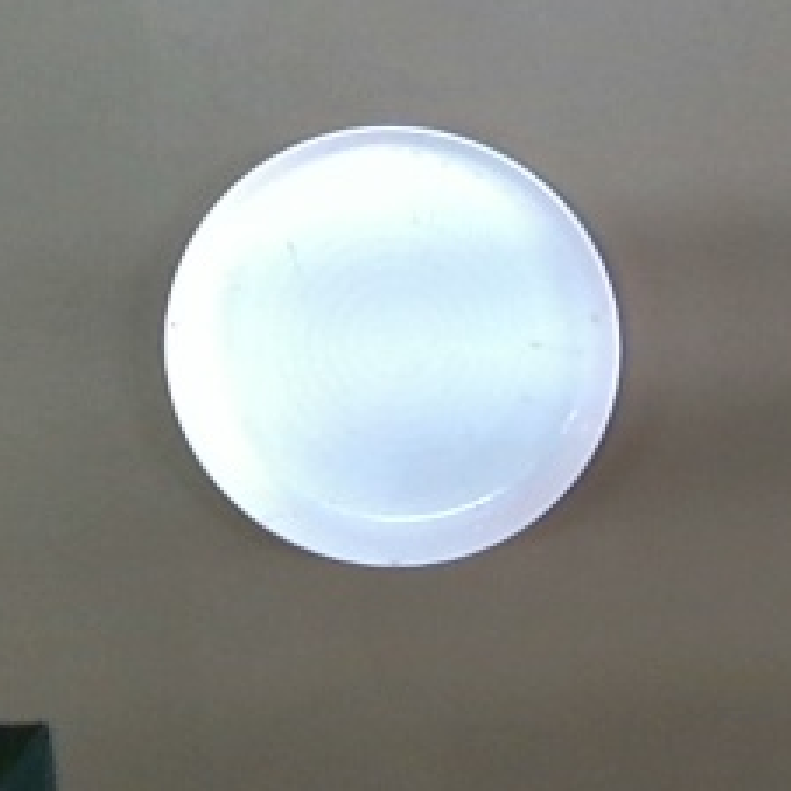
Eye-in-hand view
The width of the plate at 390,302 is 19 centimeters.
